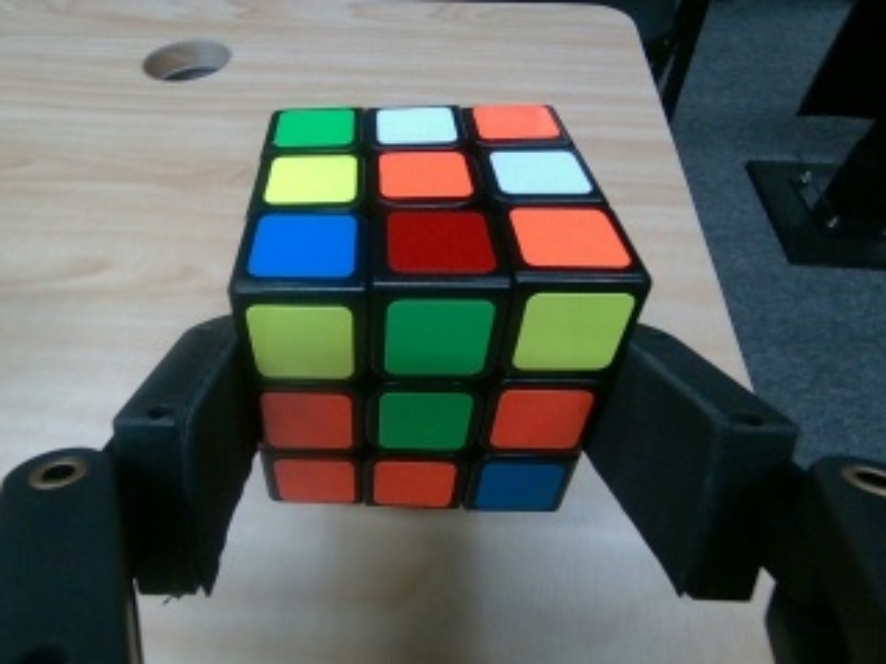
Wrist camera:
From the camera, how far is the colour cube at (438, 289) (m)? around 0.077 metres
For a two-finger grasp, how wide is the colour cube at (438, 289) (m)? around 0.053 metres
